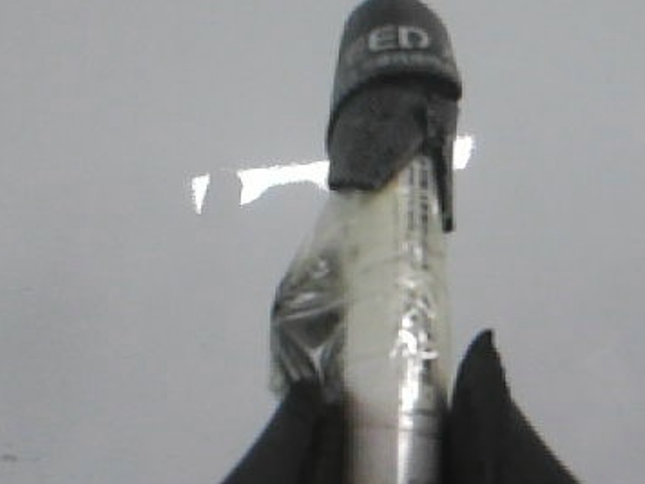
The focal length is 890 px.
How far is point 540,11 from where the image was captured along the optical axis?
1.156 ft

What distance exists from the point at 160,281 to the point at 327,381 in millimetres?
209

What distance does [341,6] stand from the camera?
1.108 feet

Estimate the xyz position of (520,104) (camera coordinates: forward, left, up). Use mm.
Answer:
(351, -79, 55)

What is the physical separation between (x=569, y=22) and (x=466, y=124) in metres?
0.061

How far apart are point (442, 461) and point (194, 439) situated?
0.227 m

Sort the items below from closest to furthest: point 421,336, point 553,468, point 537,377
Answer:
point 553,468
point 421,336
point 537,377

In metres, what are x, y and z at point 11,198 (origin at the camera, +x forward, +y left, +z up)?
(0.317, 0.106, 0.015)

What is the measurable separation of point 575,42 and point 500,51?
0.033m

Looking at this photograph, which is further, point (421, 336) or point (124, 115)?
point (124, 115)

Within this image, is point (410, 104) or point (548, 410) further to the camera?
point (548, 410)

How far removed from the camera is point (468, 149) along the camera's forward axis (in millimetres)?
347

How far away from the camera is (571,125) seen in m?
0.355

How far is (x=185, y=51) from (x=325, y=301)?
0.215 meters

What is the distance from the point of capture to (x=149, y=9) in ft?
1.066

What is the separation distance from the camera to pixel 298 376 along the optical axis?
13.2cm

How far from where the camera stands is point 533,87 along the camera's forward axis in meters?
0.352

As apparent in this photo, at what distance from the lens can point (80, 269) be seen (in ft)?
1.053

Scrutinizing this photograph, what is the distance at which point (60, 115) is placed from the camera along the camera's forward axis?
1.048 ft

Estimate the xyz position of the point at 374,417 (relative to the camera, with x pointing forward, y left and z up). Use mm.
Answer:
(117, -7, -23)

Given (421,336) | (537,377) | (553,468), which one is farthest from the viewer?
(537,377)

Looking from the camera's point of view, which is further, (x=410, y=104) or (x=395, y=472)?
(x=410, y=104)
